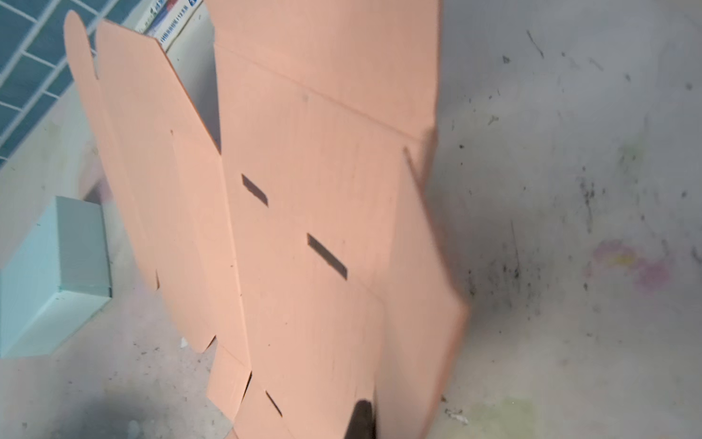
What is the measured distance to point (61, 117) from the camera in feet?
1.693

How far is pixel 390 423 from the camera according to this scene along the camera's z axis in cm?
6.9

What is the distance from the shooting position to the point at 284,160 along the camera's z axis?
12.7 cm

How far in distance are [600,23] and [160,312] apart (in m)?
0.376

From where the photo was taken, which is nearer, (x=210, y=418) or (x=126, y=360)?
(x=210, y=418)

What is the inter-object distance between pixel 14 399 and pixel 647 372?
668 mm

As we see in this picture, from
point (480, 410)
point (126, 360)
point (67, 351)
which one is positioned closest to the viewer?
point (480, 410)

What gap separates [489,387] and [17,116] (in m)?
0.814

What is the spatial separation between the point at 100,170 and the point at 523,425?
498 mm

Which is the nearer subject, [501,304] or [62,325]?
[501,304]

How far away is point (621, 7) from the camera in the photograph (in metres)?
0.150

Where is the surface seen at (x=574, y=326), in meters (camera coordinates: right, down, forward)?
(0.102, 0.046, 0.138)

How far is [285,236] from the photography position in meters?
0.143

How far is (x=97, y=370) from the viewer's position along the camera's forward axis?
1.140ft

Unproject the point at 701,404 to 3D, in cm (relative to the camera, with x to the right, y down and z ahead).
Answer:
(13.6, 6.7, 11.1)

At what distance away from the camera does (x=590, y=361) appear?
0.434ft

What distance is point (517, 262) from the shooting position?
0.154 metres

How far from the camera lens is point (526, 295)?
0.492ft

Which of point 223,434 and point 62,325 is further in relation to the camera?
point 62,325

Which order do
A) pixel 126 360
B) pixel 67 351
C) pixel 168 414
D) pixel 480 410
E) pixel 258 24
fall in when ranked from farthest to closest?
pixel 67 351, pixel 126 360, pixel 168 414, pixel 480 410, pixel 258 24

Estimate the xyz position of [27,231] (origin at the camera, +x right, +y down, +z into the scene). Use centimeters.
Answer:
(-48.1, 1.7, 51.6)

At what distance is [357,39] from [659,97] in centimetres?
14.6

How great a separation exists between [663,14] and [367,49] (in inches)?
6.24
